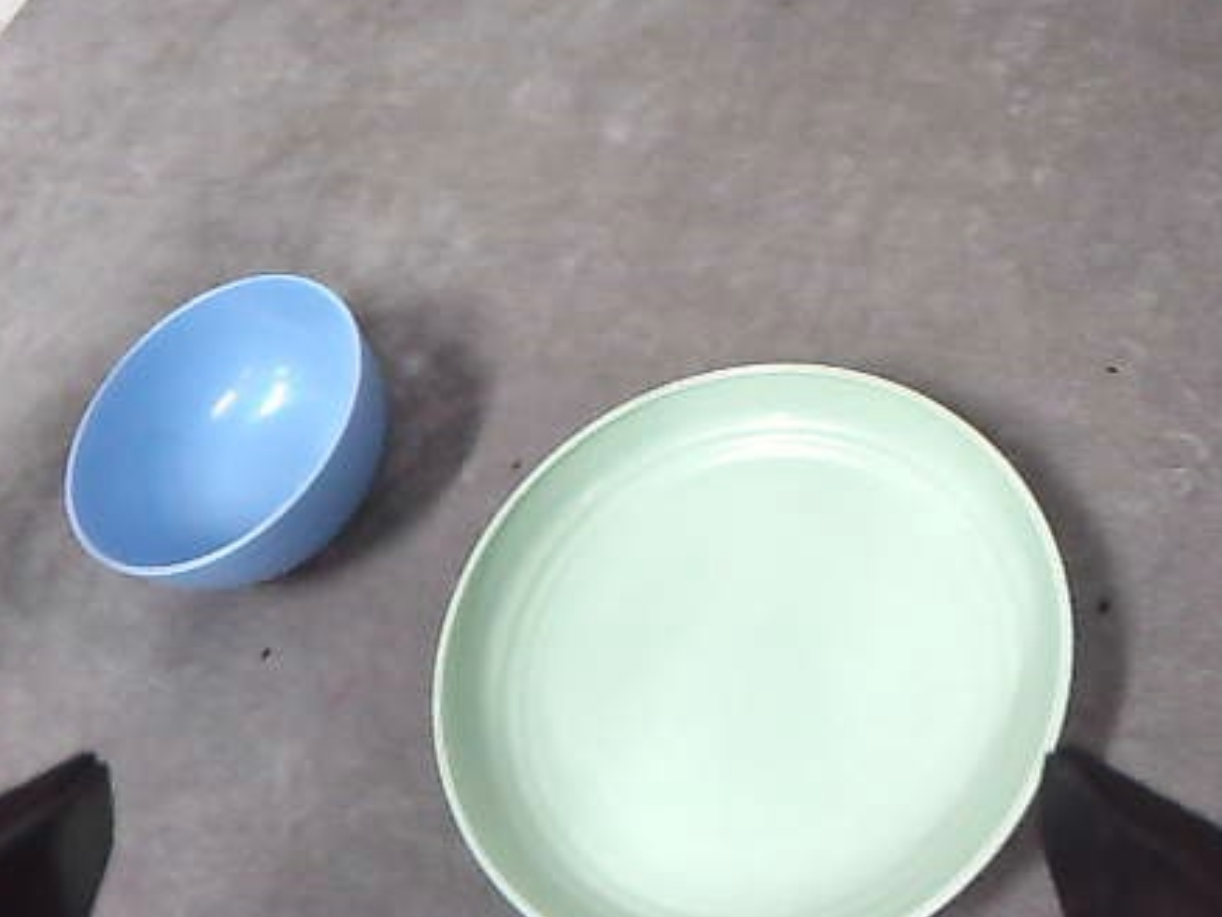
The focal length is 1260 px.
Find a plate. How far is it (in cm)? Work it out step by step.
Location: (755, 660)
Opposite edges: (435, 675), (1069, 675)
Apparent size = 1069 - 435 = 634 px
Physical size ≈ 19.3 cm
Depth = focal length × physical size / apparent size = 1260 × 19.3 / 634 = 38.4 cm
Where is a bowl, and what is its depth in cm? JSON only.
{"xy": [225, 455], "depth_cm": 53.7}
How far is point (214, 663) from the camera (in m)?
0.49
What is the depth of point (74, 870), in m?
0.12
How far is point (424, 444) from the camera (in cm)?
50.7
